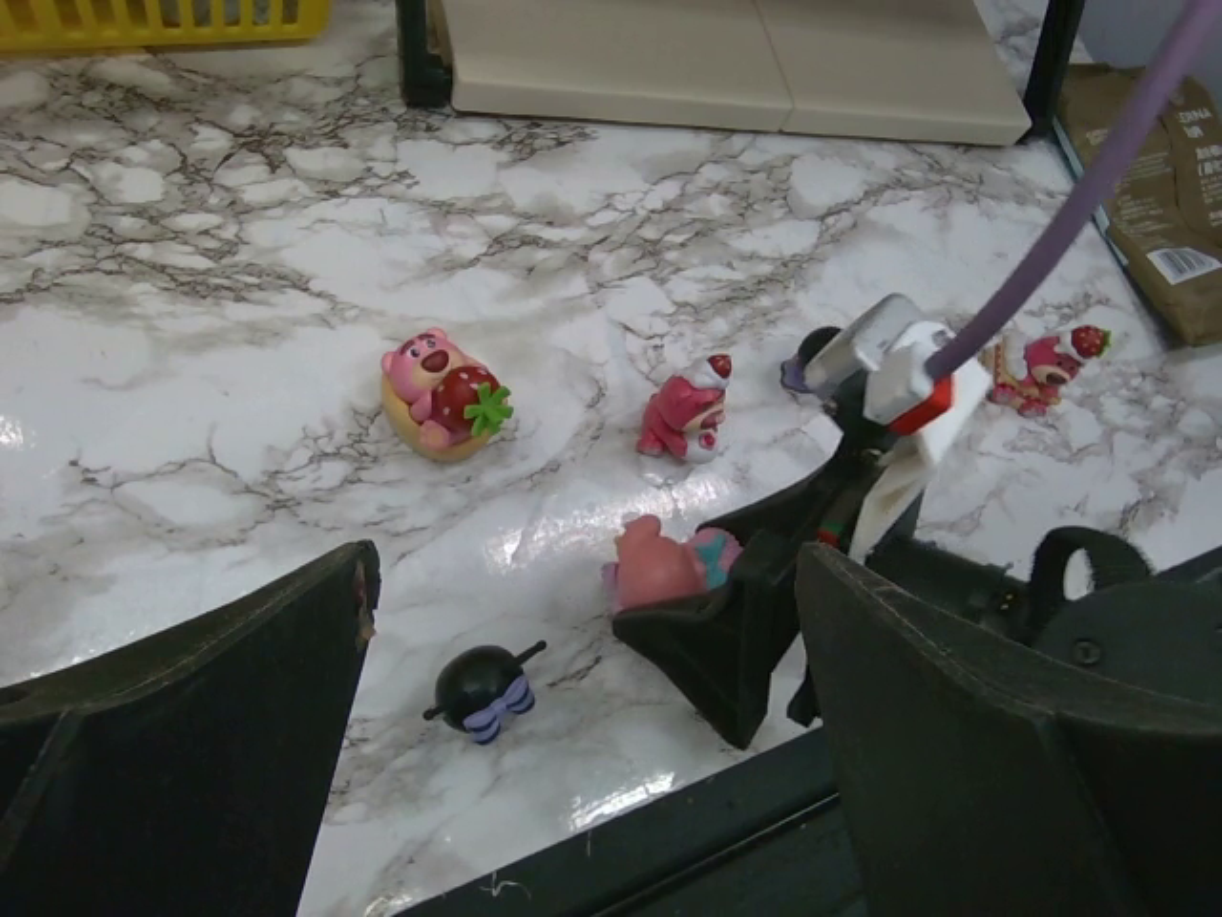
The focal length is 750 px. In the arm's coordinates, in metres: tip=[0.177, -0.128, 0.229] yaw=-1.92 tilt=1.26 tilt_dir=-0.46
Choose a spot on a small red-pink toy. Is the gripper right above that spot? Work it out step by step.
Small red-pink toy: pixel (1033, 371)
Going straight down, the gripper lands at: (462, 659)
Error right in the picture ~ 0.359 m
Error up in the picture ~ 0.198 m
Picture right, in the arm's axes = (cos(yaw), sin(yaw)) = (cos(-1.92), sin(-1.92)) = (-0.342, -0.940)
Picture up, in the arm's axes = (-sin(yaw), cos(yaw)) = (0.940, -0.342)
Move = error right * picture right + error up * picture up = 0.359 * (-0.342, -0.940) + 0.198 * (0.940, -0.342) = (0.063, -0.405) m
Goal = tip + move = (0.177, -0.128) + (0.063, -0.405) = (0.240, -0.533) m
Distance to move = sqrt(0.063**2 + (-0.405)**2) = 0.410 m
Lined up (within 0.02 m)? 0.410 >= 0.02, so no
